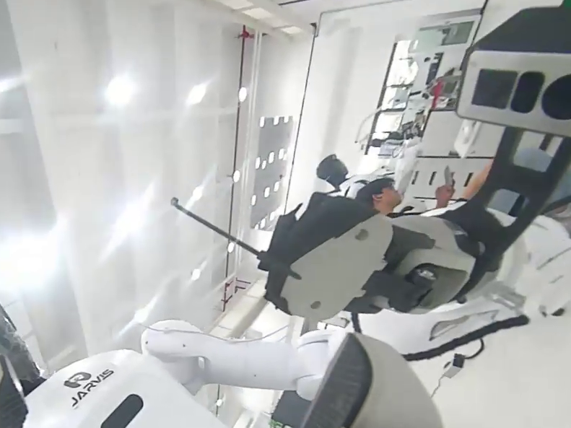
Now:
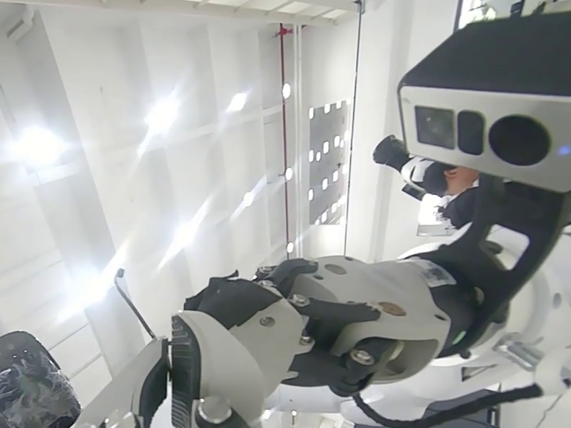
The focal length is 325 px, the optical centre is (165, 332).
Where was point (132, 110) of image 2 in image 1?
[88, 76]
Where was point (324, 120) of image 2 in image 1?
[272, 131]
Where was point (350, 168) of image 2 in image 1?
[290, 181]
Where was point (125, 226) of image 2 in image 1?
[71, 200]
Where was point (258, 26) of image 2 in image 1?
[222, 22]
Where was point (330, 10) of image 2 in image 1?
[289, 25]
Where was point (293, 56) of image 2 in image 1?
[251, 62]
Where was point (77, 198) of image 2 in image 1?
[19, 159]
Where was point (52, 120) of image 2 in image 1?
out of view
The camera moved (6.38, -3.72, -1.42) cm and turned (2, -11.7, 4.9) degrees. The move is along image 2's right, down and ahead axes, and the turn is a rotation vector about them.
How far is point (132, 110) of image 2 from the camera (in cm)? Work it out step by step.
In image 1: (88, 76)
Lens distortion: small
Corrected for the turn = (88, 76) rotated by (-2, 11.7, -4.9) degrees = (137, 106)
Shift in x = 137 − 132 = 5 px, too small to triangulate
Depth by eye ≈ 429.8 cm
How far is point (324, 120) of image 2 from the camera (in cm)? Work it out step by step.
In image 1: (272, 131)
Lens distortion: small
Corrected for the turn = (272, 131) rotated by (-2, 11.7, -4.9) degrees = (329, 118)
Shift in x = 329 − 324 = 5 px, too small to triangulate
Depth by eye ≈ 579.8 cm
